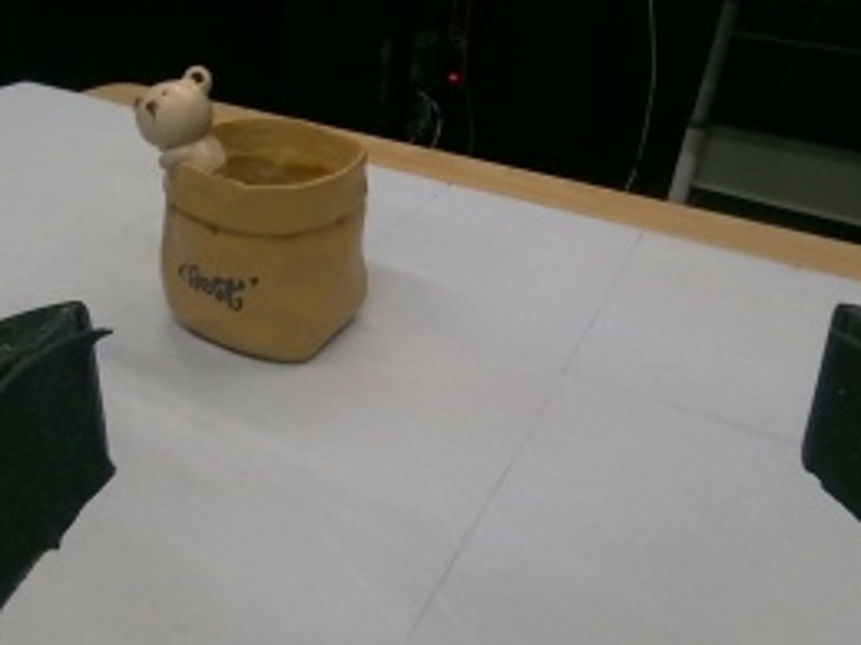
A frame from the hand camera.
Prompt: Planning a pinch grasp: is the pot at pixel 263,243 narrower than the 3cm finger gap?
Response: No

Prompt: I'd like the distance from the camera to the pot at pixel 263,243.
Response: About 25.6cm

